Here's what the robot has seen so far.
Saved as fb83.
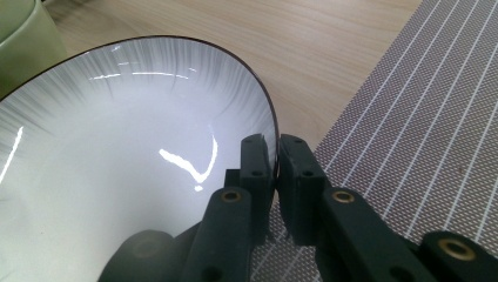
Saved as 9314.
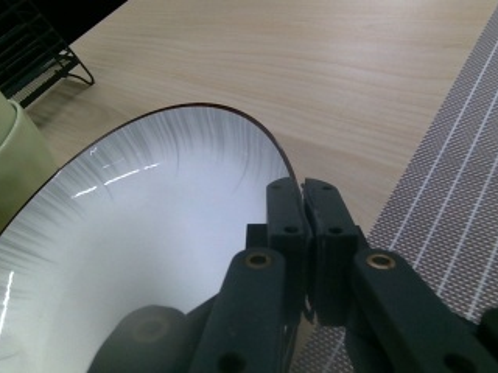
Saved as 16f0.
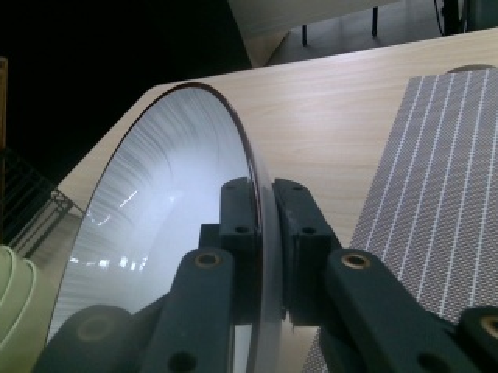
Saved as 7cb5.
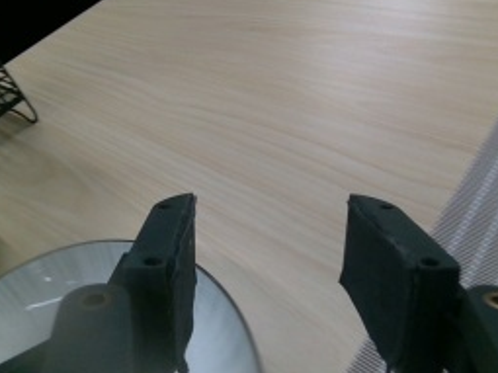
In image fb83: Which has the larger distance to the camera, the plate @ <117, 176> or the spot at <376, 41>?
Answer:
The spot at <376, 41> lies farther out.
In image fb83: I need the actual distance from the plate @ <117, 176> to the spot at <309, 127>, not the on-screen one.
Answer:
Straight line: 12.8 centimeters.
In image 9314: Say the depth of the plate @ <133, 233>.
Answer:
It's about 20.3 centimeters away.
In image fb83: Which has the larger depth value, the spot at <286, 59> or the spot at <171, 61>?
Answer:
The spot at <286, 59> is farther.
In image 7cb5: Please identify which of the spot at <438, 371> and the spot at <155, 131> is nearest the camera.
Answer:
The spot at <438, 371> is nearer.
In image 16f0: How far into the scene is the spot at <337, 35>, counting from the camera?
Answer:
Its depth is about 190.3 centimeters.
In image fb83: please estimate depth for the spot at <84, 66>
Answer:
That's 17.5 centimeters.
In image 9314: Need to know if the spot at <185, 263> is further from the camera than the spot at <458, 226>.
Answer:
yep
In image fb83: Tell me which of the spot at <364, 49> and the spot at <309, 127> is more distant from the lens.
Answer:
the spot at <364, 49>
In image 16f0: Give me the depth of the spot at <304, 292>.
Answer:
About 7.9 centimeters.
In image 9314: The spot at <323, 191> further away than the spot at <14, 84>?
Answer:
nope
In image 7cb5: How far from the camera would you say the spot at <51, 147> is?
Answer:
About 35.9 centimeters from the camera.
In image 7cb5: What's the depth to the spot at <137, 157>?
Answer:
The camera is 32.5 centimeters from the spot at <137, 157>.
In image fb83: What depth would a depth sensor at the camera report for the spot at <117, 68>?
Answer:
Approximately 18.0 centimeters.
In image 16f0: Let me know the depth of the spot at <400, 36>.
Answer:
About 160.8 centimeters.
